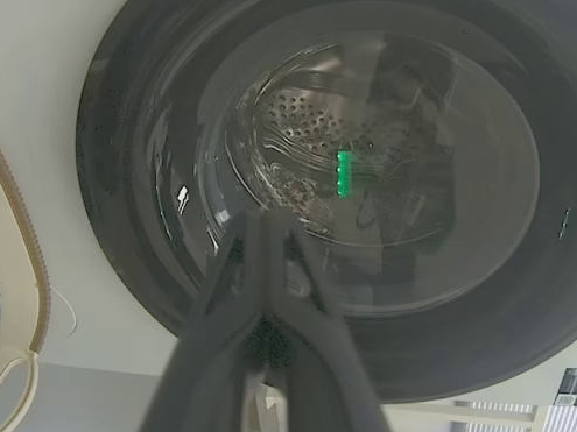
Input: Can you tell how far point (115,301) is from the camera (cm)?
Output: 63 centimetres.
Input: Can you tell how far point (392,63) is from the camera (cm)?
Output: 44 centimetres.
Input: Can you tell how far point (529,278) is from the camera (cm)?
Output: 50 centimetres.
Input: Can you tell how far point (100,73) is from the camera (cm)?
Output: 42 centimetres.
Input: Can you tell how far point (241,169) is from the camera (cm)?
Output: 54 centimetres.
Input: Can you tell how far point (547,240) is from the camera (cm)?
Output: 48 centimetres.
